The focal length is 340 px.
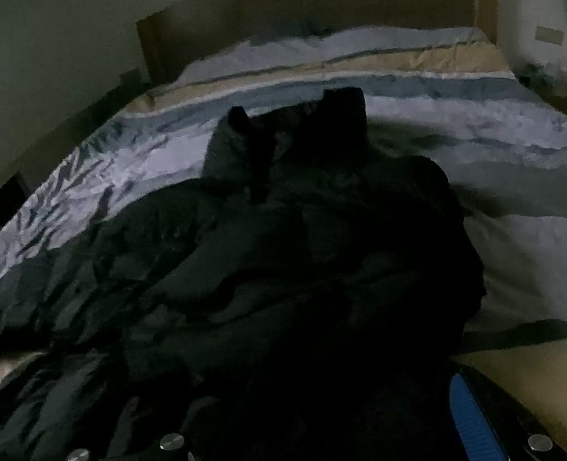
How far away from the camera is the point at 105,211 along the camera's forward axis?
699 millimetres

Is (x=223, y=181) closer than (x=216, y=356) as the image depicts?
No

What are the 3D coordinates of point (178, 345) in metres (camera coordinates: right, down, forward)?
(-0.086, 0.086, 0.252)

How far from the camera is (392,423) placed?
7.33 inches

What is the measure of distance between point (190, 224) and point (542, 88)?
1.655 m

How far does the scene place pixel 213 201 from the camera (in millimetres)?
495

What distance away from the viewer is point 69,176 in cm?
101.8

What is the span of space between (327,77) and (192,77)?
74.4 centimetres

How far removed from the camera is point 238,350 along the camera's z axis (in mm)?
225

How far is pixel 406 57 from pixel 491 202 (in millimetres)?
1035

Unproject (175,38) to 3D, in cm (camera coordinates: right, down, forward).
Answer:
(-66.0, -109.3, 168.4)

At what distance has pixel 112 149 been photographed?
1.115 metres

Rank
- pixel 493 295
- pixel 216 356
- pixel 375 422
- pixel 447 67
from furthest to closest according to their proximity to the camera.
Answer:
pixel 447 67 > pixel 493 295 > pixel 216 356 > pixel 375 422

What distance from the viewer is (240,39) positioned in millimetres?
1627

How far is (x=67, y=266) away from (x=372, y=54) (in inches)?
49.88

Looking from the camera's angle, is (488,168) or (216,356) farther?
(488,168)

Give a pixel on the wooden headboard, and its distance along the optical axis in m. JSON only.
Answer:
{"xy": [314, 9], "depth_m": 1.462}

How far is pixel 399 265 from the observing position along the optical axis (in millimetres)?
246
